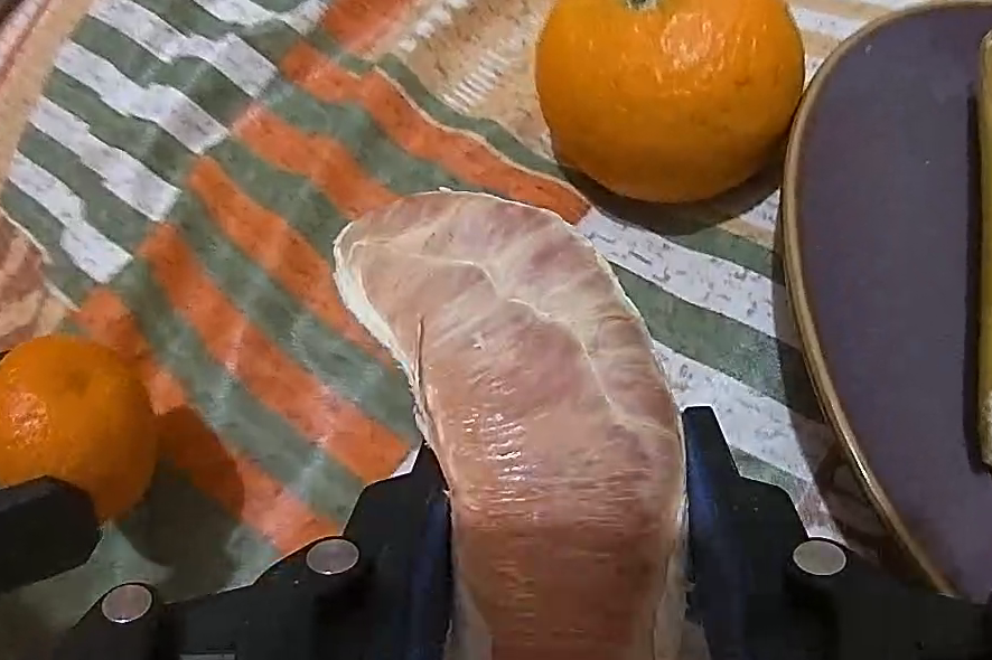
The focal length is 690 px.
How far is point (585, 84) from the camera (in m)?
0.141
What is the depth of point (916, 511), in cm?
9.9
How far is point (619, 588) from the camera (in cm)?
8.7
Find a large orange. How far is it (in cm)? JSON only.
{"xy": [670, 68], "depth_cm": 13.2}
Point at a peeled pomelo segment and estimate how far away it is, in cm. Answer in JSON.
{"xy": [526, 368], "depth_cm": 10.2}
